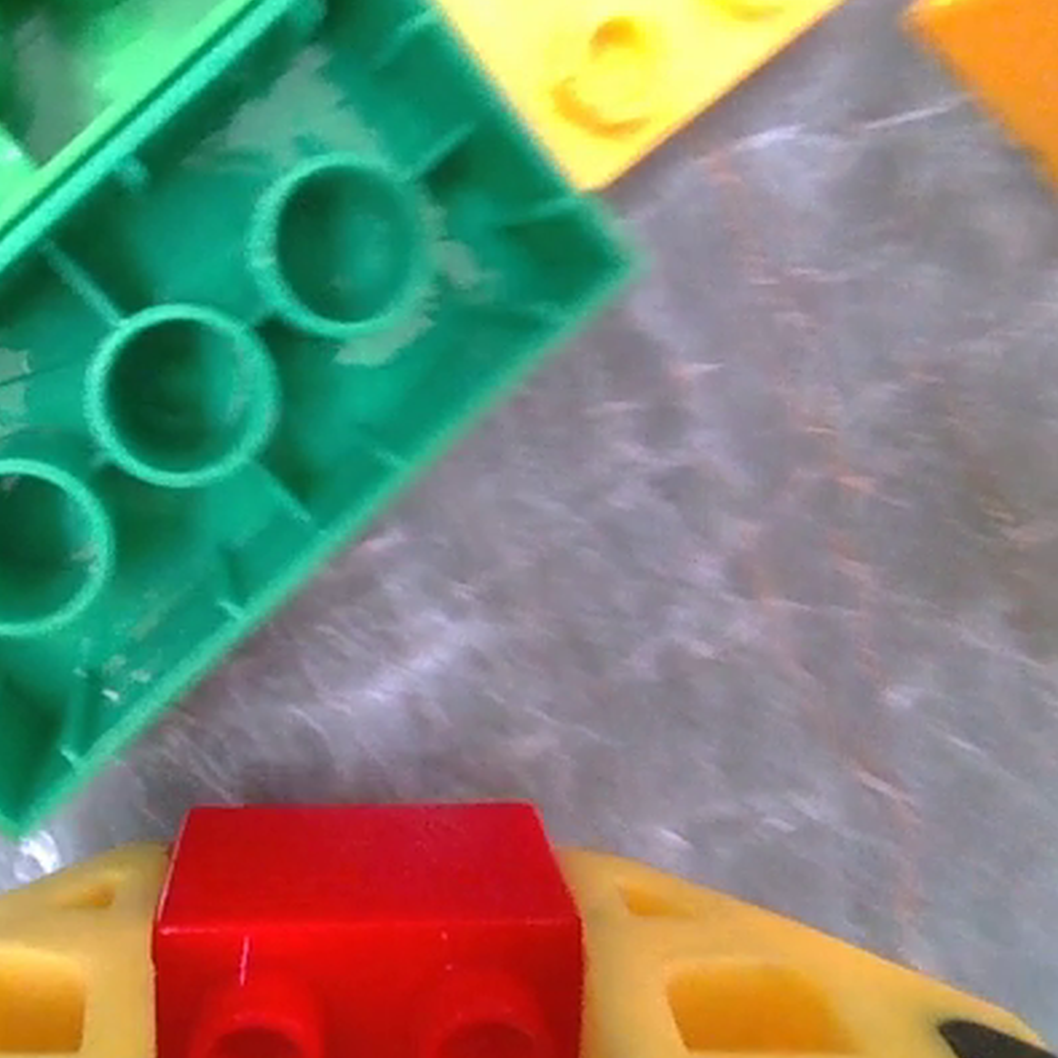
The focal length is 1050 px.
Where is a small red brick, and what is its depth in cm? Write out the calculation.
Position in the image: (368, 906)
Edge pixels: (156, 983), (582, 983)
Span in the image = 582 - 156 = 426 px
True span ≈ 2.8 cm
Distance = focal length · true span / span in the image = 1050 · 2.8 / 426 = 6.9 cm
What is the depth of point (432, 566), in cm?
10.4
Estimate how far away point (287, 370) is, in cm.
9.5
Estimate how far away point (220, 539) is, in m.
0.096
